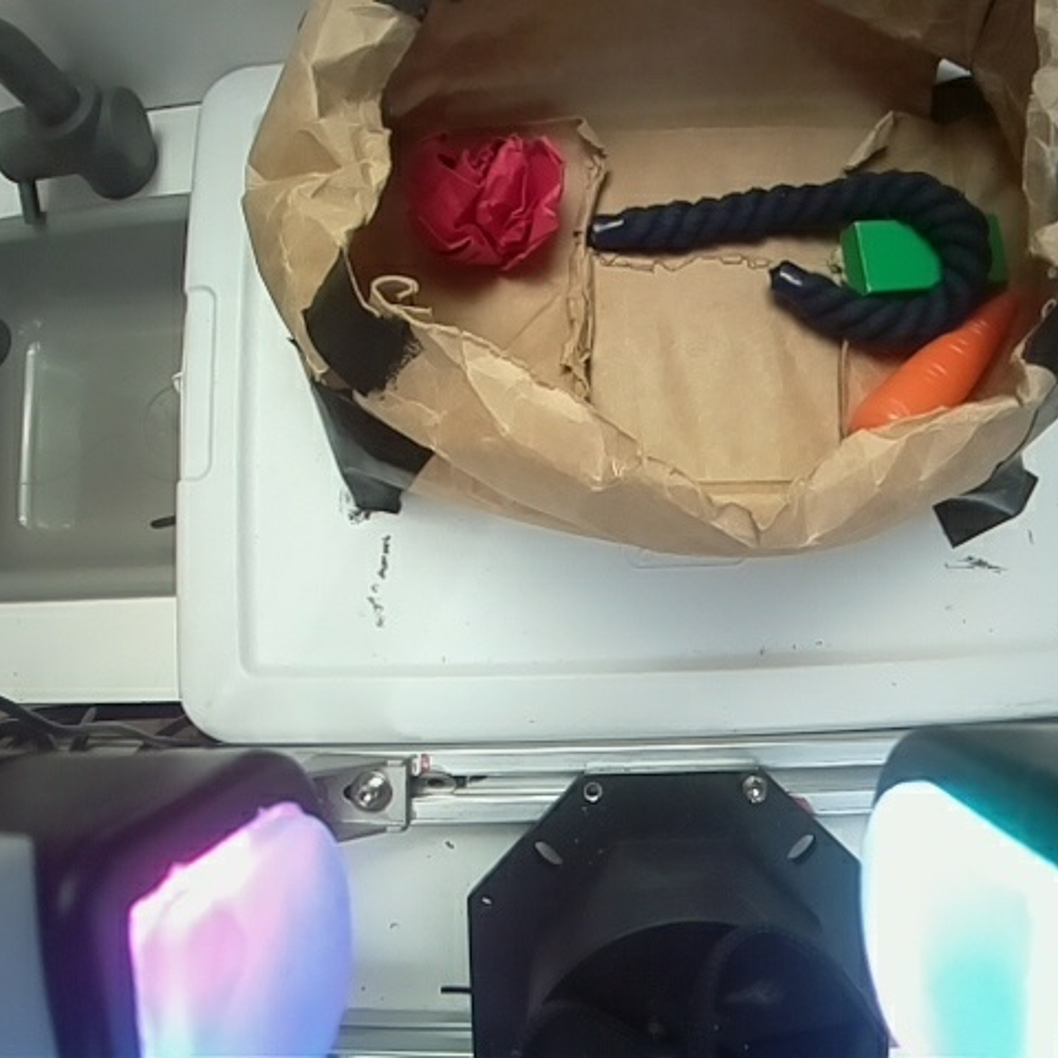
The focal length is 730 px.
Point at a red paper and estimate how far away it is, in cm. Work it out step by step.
Pixel: (488, 195)
Edges: (406, 202), (558, 202)
Apparent span = 558 - 406 = 152 px
Actual span: about 5.6 cm
Depth = focal length * actual span / apparent span = 730 * 5.6 / 152 = 26.9 cm
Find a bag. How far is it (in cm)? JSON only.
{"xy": [635, 474], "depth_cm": 16.2}
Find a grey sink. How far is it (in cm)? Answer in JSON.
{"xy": [40, 395], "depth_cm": 38.7}
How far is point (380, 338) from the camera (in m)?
0.171
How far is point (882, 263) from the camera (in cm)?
27.3
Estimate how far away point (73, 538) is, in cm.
37.5
